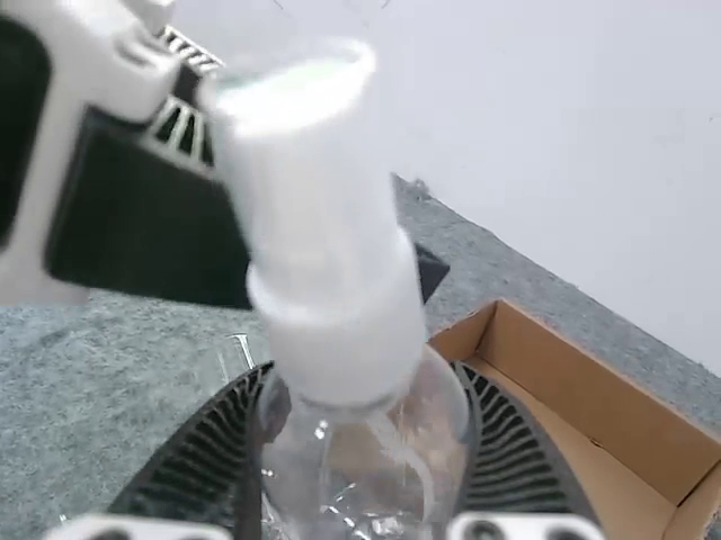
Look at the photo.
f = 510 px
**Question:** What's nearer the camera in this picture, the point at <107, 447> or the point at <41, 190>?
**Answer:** The point at <41, 190>.

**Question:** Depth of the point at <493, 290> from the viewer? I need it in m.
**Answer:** Around 0.480 meters.

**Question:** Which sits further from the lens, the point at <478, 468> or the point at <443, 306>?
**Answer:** The point at <443, 306>.

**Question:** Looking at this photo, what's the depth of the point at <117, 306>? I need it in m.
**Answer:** Around 0.343 meters.

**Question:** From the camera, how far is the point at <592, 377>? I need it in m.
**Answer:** Around 0.329 meters.

